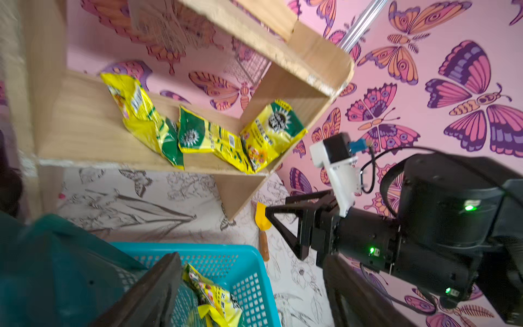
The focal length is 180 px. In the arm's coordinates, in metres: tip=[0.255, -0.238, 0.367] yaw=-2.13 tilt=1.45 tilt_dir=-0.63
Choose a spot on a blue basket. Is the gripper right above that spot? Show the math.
Blue basket: at (231, 265)
Spot straight below the gripper: below the picture
Offset right in the picture ≈ 0.116 m
Offset up in the picture ≈ 0.150 m
Picture right, in the arm's axes = (cos(yaw), sin(yaw)) = (cos(-2.13), sin(-2.13)) = (-0.531, -0.848)
Picture up, in the arm's axes = (-sin(yaw), cos(yaw)) = (0.848, -0.531)
Move = offset right × picture right + offset up × picture up = 0.116 × (-0.531, -0.848) + 0.150 × (0.848, -0.531) = (0.066, -0.178) m
New position = tip + move = (0.255, -0.238) + (0.066, -0.178) = (0.321, -0.416) m
Distance to move = √(0.066² + (-0.178)²) = 0.190 m
Lined up (within 0.02 m)? 0.190 ≥ 0.02, so no
